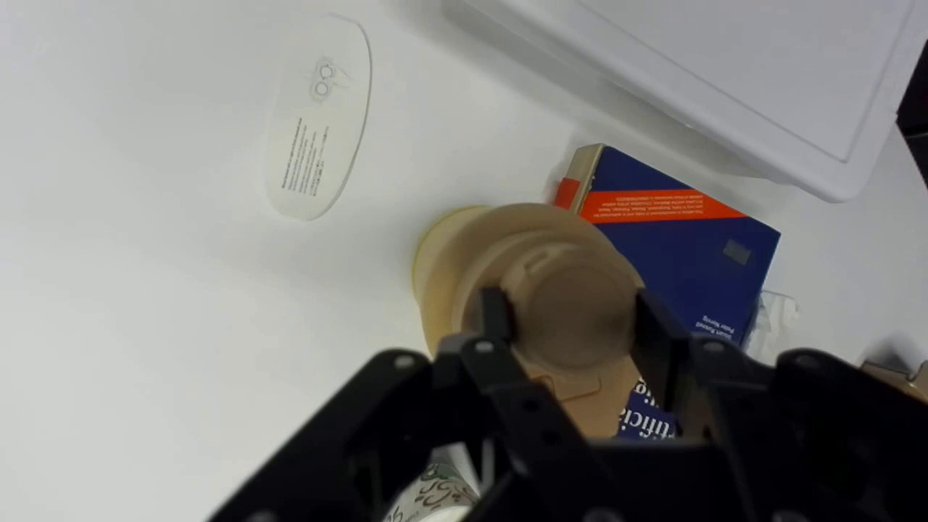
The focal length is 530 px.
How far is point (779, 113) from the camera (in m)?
0.343
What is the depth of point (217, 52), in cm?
37.7
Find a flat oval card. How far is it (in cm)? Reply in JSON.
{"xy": [319, 117], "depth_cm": 39.2}
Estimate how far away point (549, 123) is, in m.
0.432
